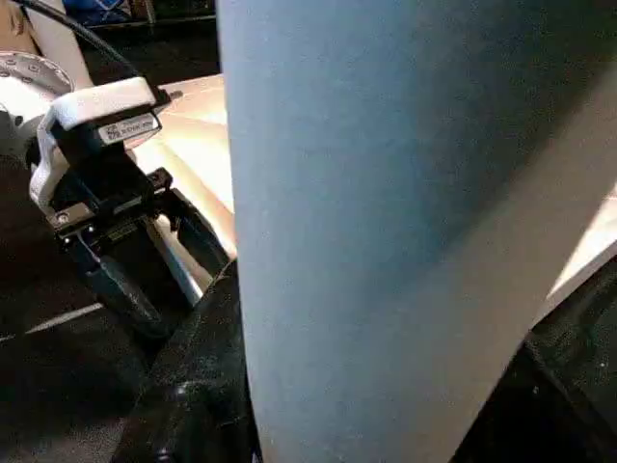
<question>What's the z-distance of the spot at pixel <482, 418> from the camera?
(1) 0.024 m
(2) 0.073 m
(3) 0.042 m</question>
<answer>2</answer>
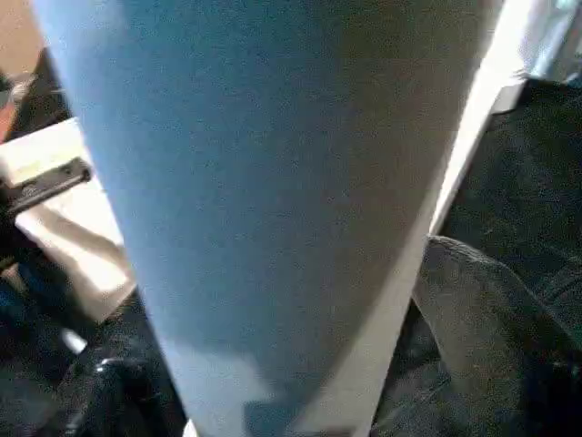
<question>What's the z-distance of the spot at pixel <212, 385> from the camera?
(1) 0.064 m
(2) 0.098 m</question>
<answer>1</answer>
